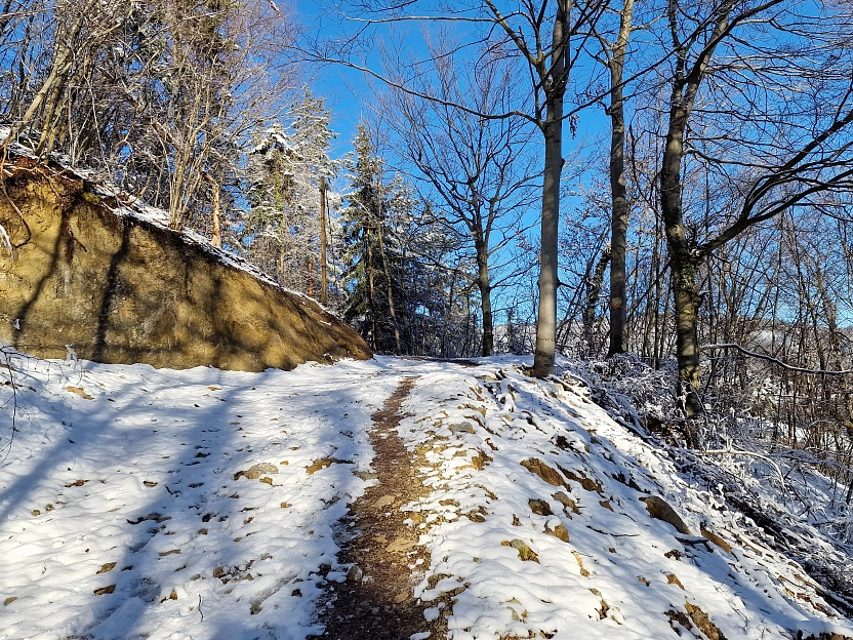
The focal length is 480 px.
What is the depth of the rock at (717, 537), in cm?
468.0
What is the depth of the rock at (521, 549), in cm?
331.6
